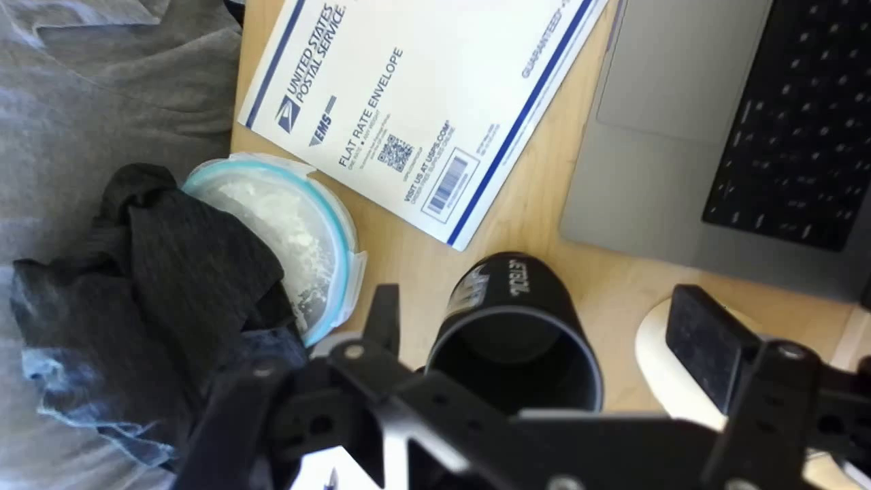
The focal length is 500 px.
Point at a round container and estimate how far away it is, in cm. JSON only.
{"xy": [286, 206], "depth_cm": 39.1}
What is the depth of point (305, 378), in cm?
11.3
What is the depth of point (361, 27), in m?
0.42
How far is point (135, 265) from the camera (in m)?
0.36
